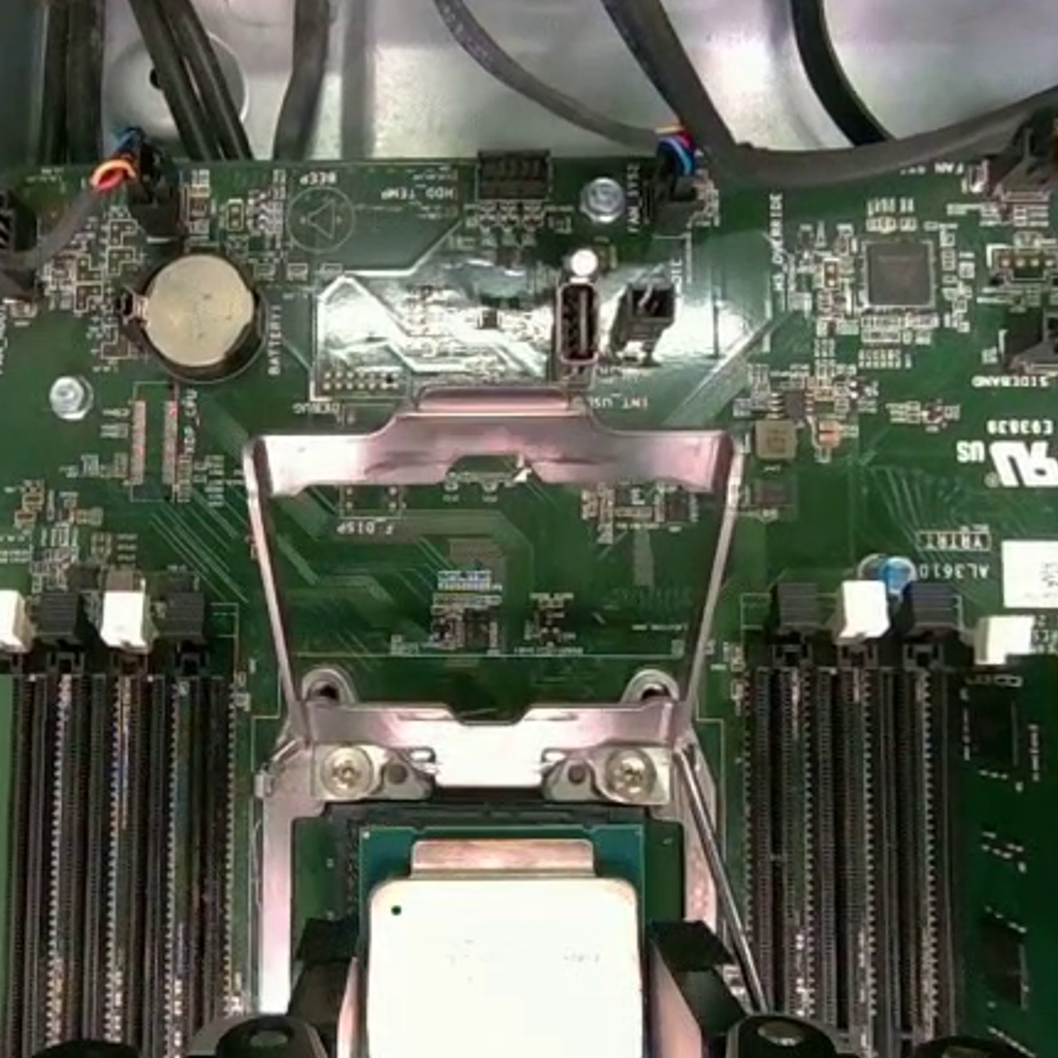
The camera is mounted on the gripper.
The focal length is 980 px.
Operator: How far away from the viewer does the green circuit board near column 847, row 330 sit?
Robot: Roughly 17.0 centimeters.
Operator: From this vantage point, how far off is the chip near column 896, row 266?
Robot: Roughly 17.0 centimeters.
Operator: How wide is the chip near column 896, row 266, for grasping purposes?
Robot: Roughly 1.1 centimeters.
